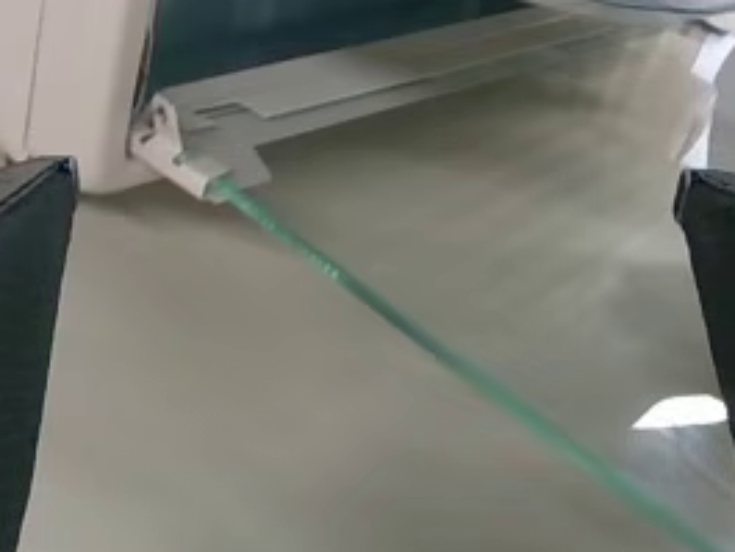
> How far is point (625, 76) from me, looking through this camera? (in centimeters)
43.4 cm
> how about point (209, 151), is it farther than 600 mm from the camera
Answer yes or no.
No
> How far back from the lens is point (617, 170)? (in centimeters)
35.2 cm
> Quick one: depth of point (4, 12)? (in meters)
0.244 m
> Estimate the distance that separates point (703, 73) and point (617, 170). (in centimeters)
12.6 cm
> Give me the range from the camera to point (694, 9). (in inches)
7.7 in
